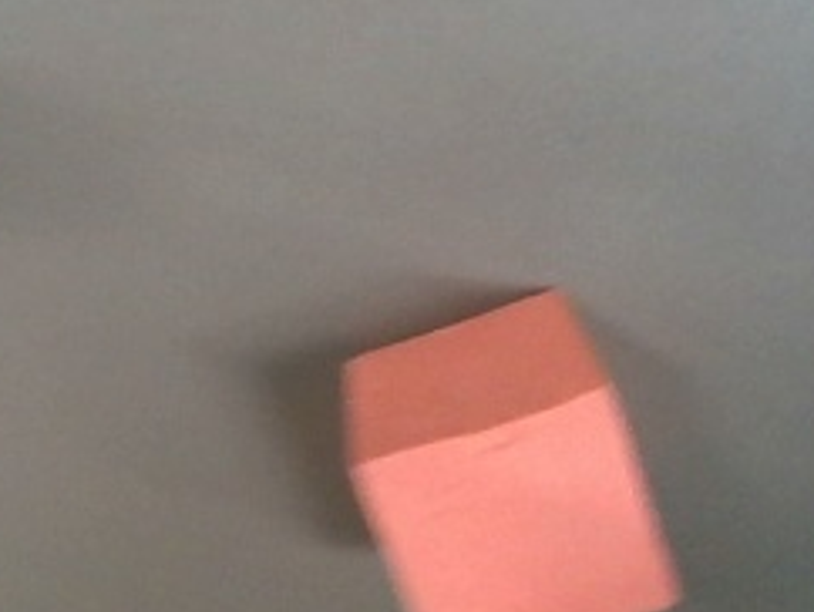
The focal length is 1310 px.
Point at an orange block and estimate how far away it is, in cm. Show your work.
Location: (492, 455)
Endpoints: (376, 529), (633, 440)
Size in the image = √((633 − 376)² + (529 − 440)²) = 272 px
Physical size ≈ 6.3 cm
Depth = focal length × physical size / size in the image = 1310 × 6.3 / 272 = 30.3 cm
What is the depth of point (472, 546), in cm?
30.6
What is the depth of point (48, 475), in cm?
37.0
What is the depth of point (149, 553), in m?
0.375
